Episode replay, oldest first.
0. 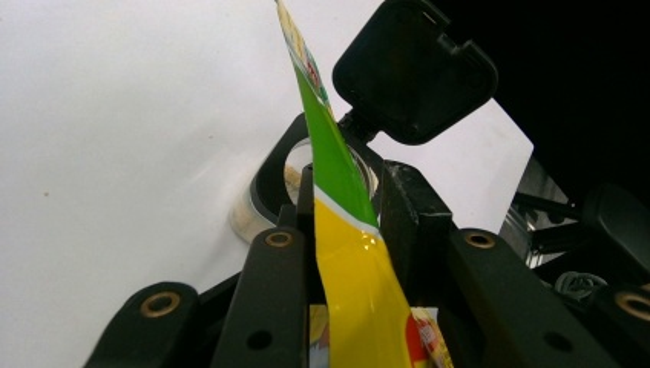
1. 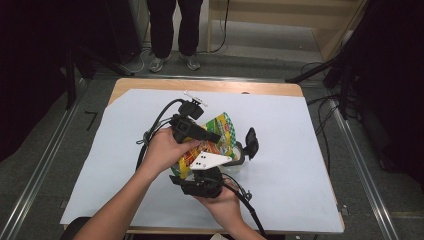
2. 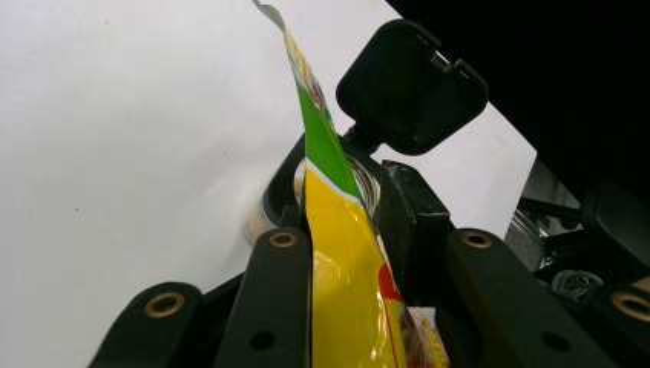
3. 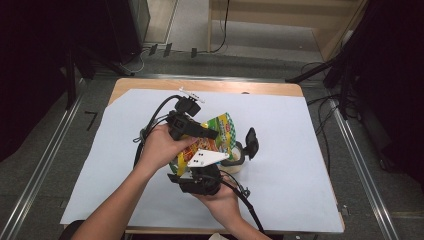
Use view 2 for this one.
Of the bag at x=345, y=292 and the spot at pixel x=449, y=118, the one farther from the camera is the spot at pixel x=449, y=118.
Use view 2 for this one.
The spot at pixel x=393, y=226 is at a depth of 9 cm.
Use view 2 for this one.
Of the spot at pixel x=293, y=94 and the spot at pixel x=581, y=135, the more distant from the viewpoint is the spot at pixel x=581, y=135.
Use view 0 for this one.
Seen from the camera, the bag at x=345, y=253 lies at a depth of 8 cm.
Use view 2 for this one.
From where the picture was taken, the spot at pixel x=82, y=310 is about 20 cm away.
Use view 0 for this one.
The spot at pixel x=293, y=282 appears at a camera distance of 6 cm.
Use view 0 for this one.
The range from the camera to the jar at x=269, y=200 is 18 cm.
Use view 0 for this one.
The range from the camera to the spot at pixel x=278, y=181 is 18 cm.
